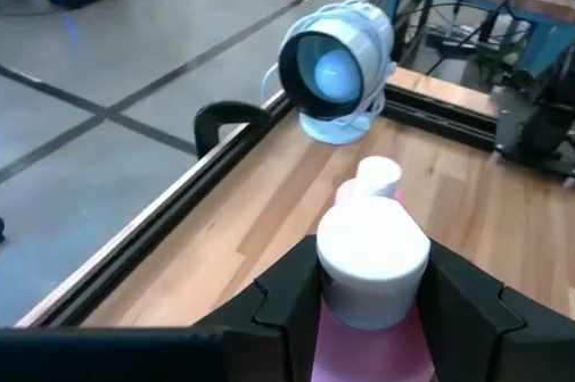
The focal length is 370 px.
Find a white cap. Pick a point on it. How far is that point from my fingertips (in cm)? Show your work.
Where the fingertips would meet: pixel (368, 260), depth ≈ 11.0 cm
White cap: pixel (379, 172), depth ≈ 23.8 cm
Ahead = object depth − fingertip depth = 23.8 − 11.0 = 12.8 cm
Right of the fingertips ≈ 1.9 cm
Down from the fingertips ≈ -3.5 cm
Distance = √(ahead² + right² + down²) = √(12.8² + 1.9² + (-3.5)²) = 13.4 cm
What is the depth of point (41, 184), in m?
1.49
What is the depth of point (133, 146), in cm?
172.2
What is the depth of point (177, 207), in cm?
38.9
